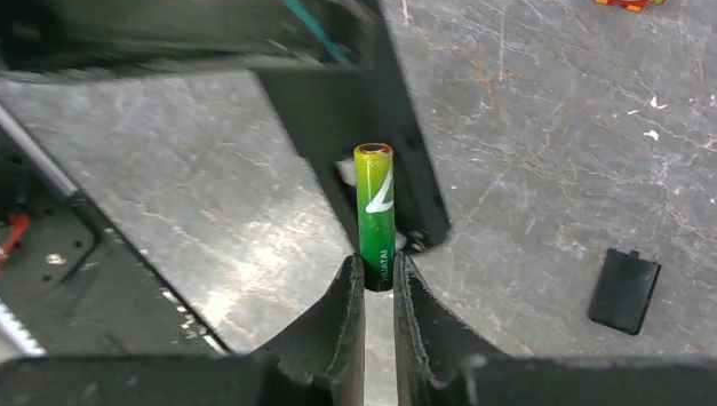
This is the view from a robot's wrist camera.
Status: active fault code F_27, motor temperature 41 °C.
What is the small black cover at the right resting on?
It is lying on the grey, marble-patterned surface.

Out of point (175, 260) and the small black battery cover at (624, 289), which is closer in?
the small black battery cover at (624, 289)

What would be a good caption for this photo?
A gripper holding a green battery over a grey marbled surface.

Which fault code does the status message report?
F_27

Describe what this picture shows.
A black gripper holds a green and yellow battery in front of a black device, above a grey veined surface with a small black cover lying on it.

